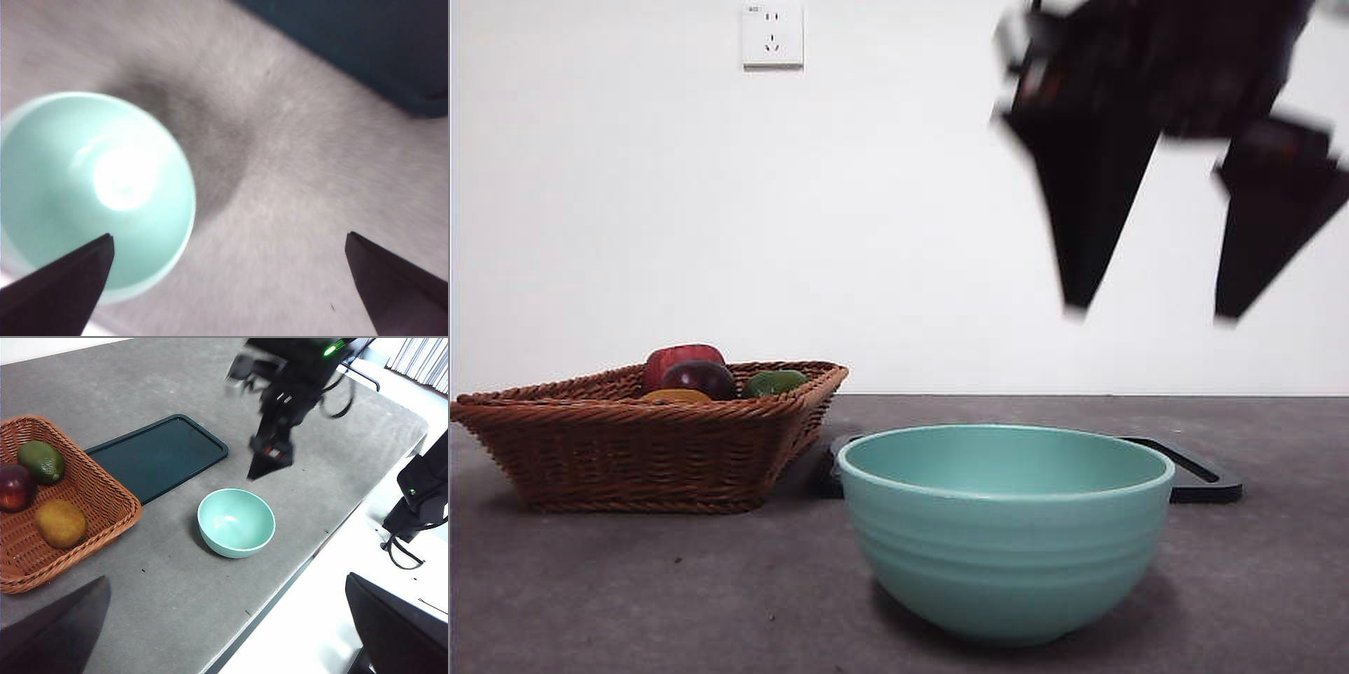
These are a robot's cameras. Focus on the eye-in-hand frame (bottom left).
[request] Relative to the gripper, how far over to the left or right is the yellow-brown fruit @ [60, 524]?
[reply] About 222 mm left, I think.
[request] Which direction and how far sideways to align the fingertips with the wicker basket @ [106, 489]?
[reply] 184 mm left, more or less.
[request] Along the approach direction, how far must the gripper still advance to reach the yellow-brown fruit @ [60, 524]?
[reply] Estimated 279 mm.
[request] How far sideways must you move the gripper to be aligned with the mint-green bowl @ [235, 522]?
[reply] 10 mm right, approximately.
[request] How far from the camera would you say the mint-green bowl @ [235, 522] is?
[reply] Looks like 535 mm.
